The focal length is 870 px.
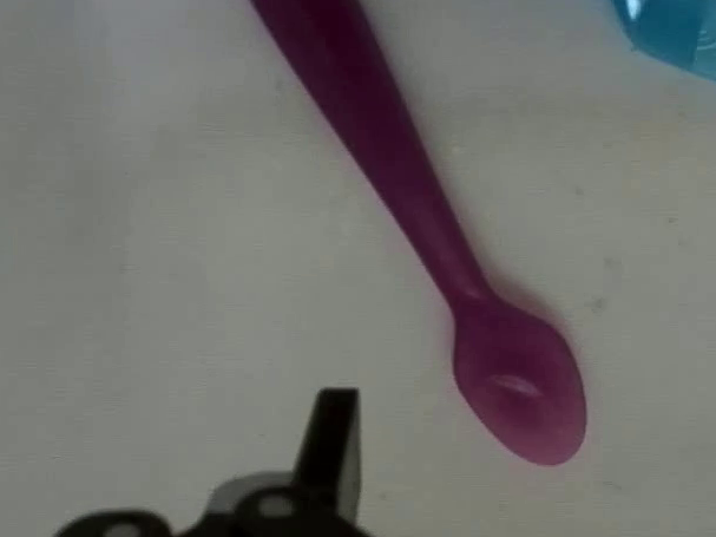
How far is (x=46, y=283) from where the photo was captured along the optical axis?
244 millimetres

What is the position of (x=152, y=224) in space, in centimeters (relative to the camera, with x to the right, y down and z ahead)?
(-5.4, -1.1, 23.7)

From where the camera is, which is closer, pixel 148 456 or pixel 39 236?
pixel 39 236

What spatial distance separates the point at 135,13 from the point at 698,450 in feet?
0.649

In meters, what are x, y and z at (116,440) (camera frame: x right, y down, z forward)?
(-0.073, 0.052, 0.264)

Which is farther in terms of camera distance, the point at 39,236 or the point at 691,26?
the point at 39,236

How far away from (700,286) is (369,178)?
0.096m

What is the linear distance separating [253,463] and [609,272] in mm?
122

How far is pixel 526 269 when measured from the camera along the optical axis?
23.6cm

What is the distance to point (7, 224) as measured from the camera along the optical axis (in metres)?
0.238

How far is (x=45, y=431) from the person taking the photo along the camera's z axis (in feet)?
0.869

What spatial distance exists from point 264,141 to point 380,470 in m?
0.107

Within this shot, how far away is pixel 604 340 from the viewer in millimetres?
242

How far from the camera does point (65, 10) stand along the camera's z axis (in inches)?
8.42

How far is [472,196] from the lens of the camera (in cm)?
22.9

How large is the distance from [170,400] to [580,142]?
139 millimetres

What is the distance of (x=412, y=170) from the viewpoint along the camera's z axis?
225 mm

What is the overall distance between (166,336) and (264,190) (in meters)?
0.053

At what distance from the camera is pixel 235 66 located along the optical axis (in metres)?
0.220

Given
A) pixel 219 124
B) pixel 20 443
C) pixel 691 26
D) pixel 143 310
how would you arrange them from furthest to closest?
pixel 20 443, pixel 143 310, pixel 219 124, pixel 691 26

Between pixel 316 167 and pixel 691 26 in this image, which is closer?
pixel 691 26

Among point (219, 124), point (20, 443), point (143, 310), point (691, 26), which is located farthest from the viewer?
point (20, 443)

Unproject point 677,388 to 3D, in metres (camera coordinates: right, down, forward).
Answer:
(0.094, 0.035, 0.247)
